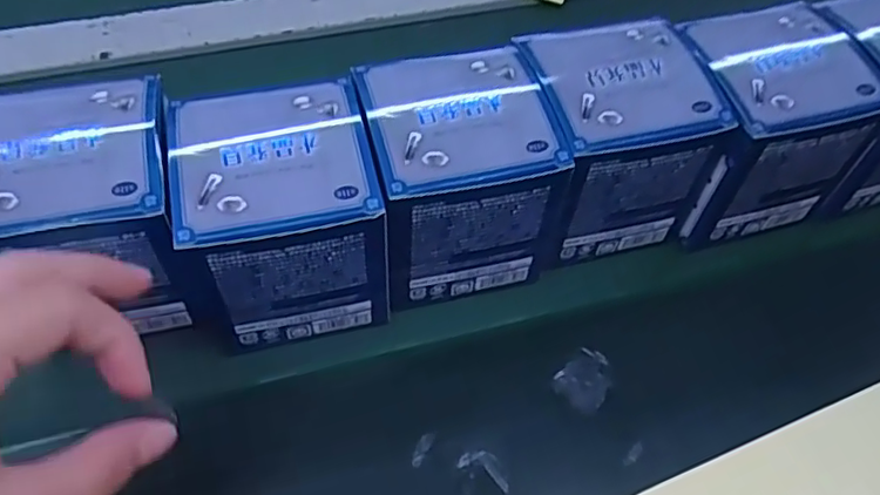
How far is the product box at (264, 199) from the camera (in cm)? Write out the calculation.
Endpoints: (281, 87), (281, 344)
Physical span ≈ 11.6 cm
Span in the image = 344 - 87 = 257 px
Focal length ≈ 690 px
Depth = focal length × physical span / span in the image = 690 × 11.6 / 257 = 31.1 cm
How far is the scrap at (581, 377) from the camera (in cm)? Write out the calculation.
Endpoints: (606, 358), (568, 402)
Physical span ≈ 2.8 cm
Span in the image = √((606 - 568)² + (402 - 358)²) = 58 px
Depth = focal length × physical span / span in the image = 690 × 2.8 / 58 = 33.3 cm
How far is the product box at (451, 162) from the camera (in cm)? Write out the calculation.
Endpoints: (452, 54), (491, 290)
Physical span ≈ 11.6 cm
Span in the image = √((491 - 452)² + (290 - 54)²) = 239 px
Depth = focal length × physical span / span in the image = 690 × 11.6 / 239 = 33.5 cm
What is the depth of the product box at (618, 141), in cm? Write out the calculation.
Endpoints: (615, 24), (654, 245)
Physical span ≈ 11.4 cm
Span in the image = √((654 - 615)² + (245 - 24)²) = 224 px
Depth = focal length × physical span / span in the image = 690 × 11.4 / 224 = 35.1 cm
